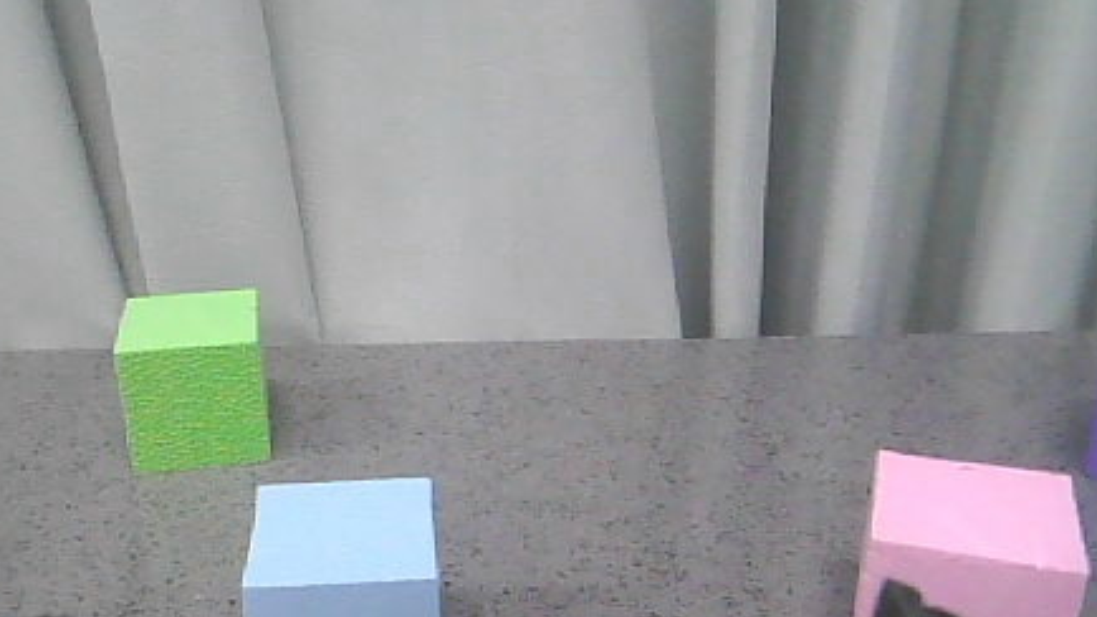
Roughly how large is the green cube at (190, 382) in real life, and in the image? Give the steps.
True span ≈ 8.0 cm
Endpoints: (182, 295), (199, 466)
Span in the image = √((199 − 182)² + (466 − 295)²) = 172 px
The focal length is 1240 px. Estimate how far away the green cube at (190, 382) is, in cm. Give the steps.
Distance = focal length × true span / span in the image = 1240 × 8.0 / 172 = 57.7 cm
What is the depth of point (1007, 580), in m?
0.378
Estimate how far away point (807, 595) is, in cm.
46.2
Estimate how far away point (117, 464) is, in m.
0.564
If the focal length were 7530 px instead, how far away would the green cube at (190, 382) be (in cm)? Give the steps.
Distance = focal length × true span / span in the image = 7530 × 8.0 / 172 = 350.2 cm
